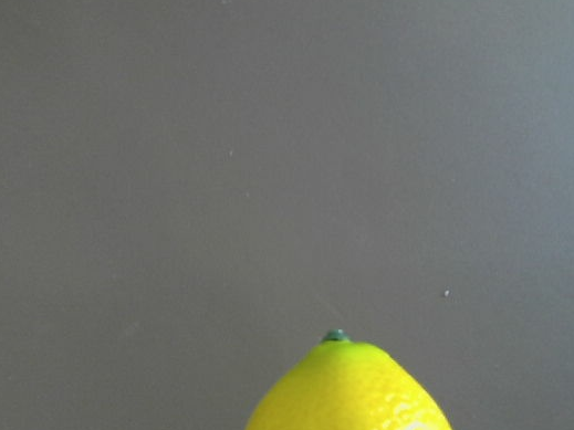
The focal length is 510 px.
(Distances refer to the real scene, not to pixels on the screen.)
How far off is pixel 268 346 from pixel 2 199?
121 millimetres

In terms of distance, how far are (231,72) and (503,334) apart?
166 mm

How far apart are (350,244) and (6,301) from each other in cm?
13.7

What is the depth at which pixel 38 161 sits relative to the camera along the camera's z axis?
214 millimetres

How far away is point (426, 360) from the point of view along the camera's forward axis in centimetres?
21.2

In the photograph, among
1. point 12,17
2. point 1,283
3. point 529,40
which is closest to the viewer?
point 1,283

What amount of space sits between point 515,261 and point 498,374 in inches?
1.97

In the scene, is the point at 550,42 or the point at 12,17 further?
the point at 550,42

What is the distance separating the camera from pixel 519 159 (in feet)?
0.775

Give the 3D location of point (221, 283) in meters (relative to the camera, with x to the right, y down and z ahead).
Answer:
(-0.026, 0.028, 0.211)

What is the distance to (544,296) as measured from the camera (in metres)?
0.223

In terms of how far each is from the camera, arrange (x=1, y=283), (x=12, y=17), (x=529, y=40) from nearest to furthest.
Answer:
(x=1, y=283) → (x=12, y=17) → (x=529, y=40)

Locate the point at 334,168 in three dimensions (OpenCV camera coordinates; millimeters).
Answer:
(21, -20, 227)

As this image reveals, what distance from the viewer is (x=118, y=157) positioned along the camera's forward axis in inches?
8.59

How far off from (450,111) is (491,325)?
99 mm

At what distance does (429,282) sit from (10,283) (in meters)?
0.169

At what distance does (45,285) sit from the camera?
0.204 meters

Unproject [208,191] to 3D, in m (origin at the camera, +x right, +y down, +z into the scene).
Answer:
(-0.033, -0.010, 0.219)

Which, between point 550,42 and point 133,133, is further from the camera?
point 550,42

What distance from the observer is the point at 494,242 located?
0.741 ft

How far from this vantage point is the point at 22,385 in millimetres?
195

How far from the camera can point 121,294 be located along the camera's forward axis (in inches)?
8.10

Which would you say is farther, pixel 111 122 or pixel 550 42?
pixel 550 42
